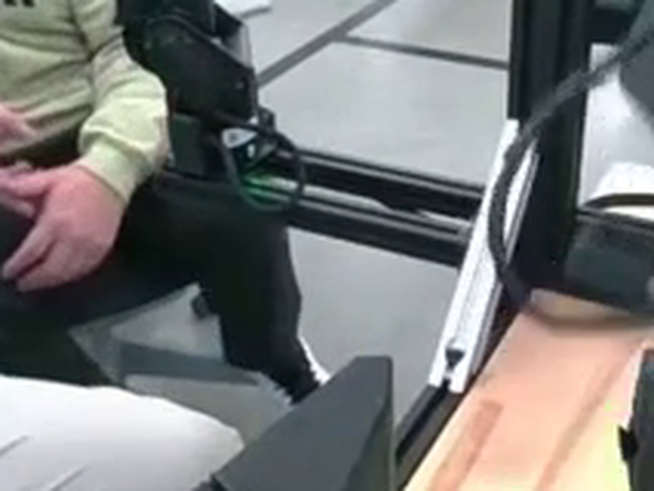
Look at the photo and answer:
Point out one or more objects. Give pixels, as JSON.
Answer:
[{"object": "seated person", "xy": [10, 41]}]

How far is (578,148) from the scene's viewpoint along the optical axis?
0.55 m

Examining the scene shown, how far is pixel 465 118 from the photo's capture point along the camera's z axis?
278.3 cm

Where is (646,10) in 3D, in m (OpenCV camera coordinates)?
(0.117, -0.086, 0.352)

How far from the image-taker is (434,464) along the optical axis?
480 mm

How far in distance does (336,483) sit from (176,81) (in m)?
0.60

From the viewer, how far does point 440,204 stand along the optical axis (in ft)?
2.15

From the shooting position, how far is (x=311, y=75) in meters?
3.11

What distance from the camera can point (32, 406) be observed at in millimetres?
869

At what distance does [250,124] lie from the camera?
69.1 cm

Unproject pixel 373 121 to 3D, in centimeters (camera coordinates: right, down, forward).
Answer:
(13.6, -35.1, 279.7)

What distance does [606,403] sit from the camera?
1.666 feet
